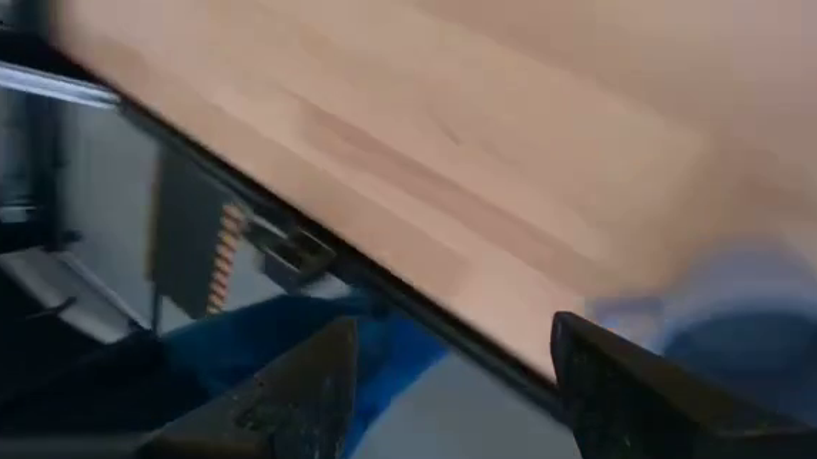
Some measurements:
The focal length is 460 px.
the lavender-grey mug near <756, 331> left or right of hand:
right
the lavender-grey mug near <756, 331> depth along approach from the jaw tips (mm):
129
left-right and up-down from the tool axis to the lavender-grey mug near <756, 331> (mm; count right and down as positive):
182, 74
